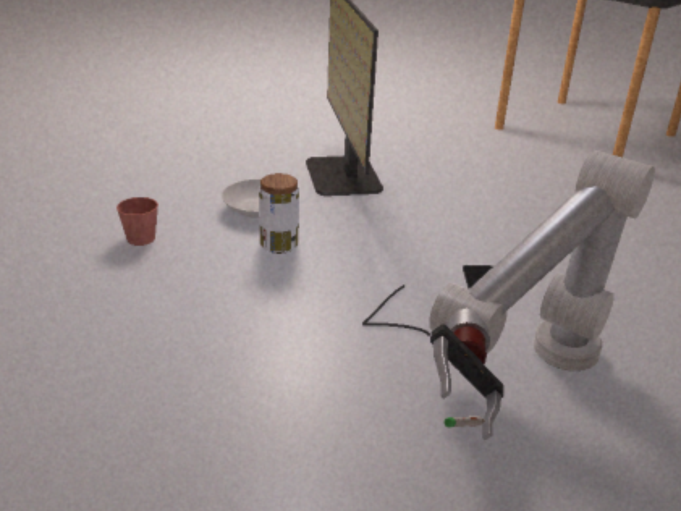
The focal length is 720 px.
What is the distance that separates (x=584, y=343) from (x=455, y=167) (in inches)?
32.03

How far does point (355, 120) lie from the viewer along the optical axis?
5.377 feet

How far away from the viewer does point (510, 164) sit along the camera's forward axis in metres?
1.961

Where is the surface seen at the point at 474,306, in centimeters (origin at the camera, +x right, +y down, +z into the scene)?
(20.7, 7.8, 110.7)

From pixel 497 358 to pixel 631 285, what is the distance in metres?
0.406

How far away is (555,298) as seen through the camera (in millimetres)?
1189

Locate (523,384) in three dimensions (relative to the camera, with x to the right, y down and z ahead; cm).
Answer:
(30.1, 21.1, 118.3)

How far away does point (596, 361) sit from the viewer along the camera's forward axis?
48.08 inches

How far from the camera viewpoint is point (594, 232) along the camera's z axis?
1.133m

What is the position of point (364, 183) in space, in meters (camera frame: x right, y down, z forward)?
(0.061, -0.180, 1.792)

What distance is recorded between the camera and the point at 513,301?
1.121 meters

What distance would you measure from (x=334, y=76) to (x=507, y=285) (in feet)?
3.124

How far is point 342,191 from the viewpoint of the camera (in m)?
1.747

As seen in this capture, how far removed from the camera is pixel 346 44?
167.8 centimetres

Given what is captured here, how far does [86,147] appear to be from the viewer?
1.930 metres
